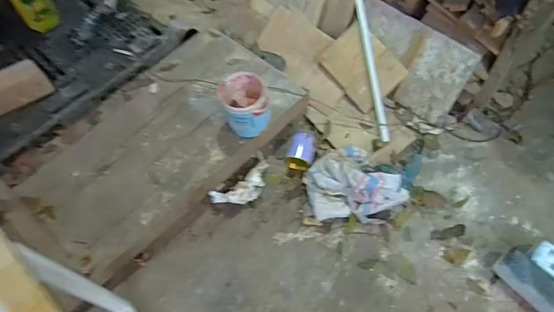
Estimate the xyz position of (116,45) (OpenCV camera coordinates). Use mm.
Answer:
(-750, -515, 2015)

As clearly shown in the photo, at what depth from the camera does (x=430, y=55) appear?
1726 mm

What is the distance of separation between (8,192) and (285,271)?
1.172 m

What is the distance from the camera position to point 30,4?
6.406 feet

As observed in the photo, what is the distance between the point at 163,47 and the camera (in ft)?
6.555

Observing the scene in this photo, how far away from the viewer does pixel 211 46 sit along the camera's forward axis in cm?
200.2

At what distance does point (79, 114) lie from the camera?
1.850m

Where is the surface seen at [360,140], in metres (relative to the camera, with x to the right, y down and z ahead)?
(0.392, -0.067, 1.759)

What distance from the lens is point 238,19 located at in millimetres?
2110

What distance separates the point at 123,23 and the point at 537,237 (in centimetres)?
215.5

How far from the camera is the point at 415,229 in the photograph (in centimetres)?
156.0

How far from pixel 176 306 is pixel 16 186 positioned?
837mm

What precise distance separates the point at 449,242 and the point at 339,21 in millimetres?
1153

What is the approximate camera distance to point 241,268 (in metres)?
1.581

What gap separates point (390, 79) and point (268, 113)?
0.560m

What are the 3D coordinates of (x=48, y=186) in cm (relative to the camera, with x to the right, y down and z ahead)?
(-93.0, 13.4, 172.7)

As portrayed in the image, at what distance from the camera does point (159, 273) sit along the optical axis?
153.6cm

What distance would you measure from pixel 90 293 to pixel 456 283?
1332 millimetres

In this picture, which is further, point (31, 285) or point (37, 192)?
point (37, 192)

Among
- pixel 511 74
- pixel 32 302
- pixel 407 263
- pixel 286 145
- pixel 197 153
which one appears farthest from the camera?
pixel 511 74

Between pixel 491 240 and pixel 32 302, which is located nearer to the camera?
pixel 32 302

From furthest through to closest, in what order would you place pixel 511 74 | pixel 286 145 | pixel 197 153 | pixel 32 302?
pixel 511 74 > pixel 286 145 > pixel 197 153 > pixel 32 302

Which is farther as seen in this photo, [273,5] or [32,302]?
[273,5]
